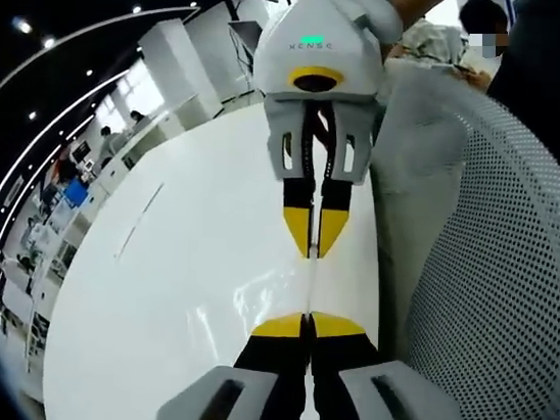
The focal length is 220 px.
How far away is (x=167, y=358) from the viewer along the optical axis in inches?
8.50

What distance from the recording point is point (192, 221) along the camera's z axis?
0.40 m

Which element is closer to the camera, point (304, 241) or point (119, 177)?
point (304, 241)

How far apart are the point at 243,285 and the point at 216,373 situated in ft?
0.70

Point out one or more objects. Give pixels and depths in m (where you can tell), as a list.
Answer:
- white table (194,274): 0.303 m
- clear resealable bag (313,286)

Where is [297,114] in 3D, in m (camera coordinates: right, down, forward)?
(0.012, -0.068, 0.144)

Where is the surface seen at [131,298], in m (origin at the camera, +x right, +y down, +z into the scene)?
(-0.293, 0.167, 0.321)

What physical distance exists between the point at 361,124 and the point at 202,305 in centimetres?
27.6

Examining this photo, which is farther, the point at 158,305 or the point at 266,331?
the point at 158,305

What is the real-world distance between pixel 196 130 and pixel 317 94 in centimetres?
91.9

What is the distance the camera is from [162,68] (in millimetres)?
3469

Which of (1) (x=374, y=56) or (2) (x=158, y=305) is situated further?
(2) (x=158, y=305)

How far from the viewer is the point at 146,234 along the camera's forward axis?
0.45 meters

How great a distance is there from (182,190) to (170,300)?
0.30 metres

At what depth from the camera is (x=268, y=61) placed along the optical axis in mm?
85

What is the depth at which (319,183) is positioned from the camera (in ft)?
1.09

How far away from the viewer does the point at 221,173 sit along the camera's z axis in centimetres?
48.4

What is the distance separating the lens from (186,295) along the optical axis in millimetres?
280
